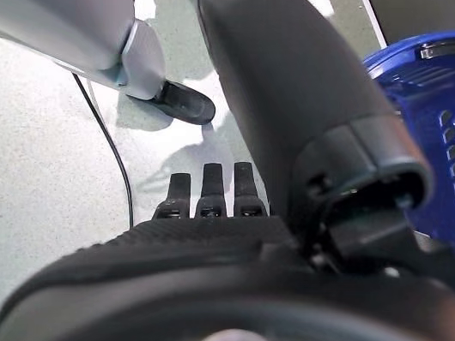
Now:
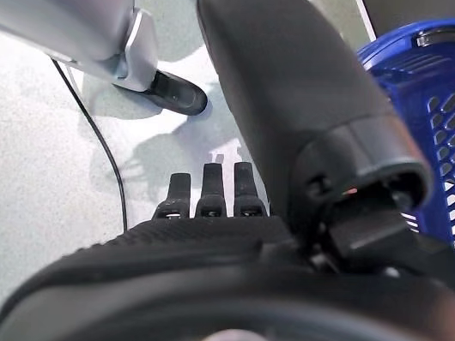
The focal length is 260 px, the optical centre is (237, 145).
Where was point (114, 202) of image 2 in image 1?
[122, 208]
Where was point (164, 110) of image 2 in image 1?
[174, 120]
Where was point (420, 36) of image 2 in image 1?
[424, 48]
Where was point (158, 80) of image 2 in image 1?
[168, 90]
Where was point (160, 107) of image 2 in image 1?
[170, 116]
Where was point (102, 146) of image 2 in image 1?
[113, 153]
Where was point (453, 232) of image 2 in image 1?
out of view
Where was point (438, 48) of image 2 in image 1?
[446, 60]
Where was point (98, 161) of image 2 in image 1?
[108, 167]
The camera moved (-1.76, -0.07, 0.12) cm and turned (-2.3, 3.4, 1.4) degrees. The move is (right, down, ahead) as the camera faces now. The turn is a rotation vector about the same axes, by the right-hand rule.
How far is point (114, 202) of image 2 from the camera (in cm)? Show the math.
In image 1: (122, 208)
Lens distortion: small
With the camera's turn undone = (122, 208) rotated by (2.3, -3.4, -1.4) degrees = (106, 202)
Shift in x = 106 − 114 = -8 px, too small to triangulate
Depth by eye ≈ 51.8 cm
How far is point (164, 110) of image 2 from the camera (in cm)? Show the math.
In image 1: (174, 120)
Lens distortion: small
With the camera's turn undone = (174, 120) rotated by (2.3, -3.4, -1.4) degrees = (156, 111)
Shift in x = 156 − 164 = -8 px, too small to triangulate
Depth by eye ≈ 52.8 cm
